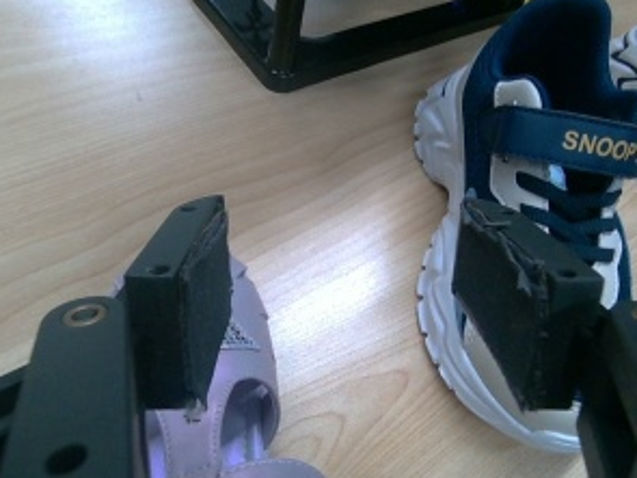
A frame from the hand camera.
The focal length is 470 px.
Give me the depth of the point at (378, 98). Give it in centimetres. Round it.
31 centimetres
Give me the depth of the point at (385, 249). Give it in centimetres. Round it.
25 centimetres
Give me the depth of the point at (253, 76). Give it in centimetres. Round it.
30 centimetres
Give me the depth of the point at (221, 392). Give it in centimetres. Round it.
14 centimetres
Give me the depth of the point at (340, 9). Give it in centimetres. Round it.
36 centimetres
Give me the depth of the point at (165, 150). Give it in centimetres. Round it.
26 centimetres
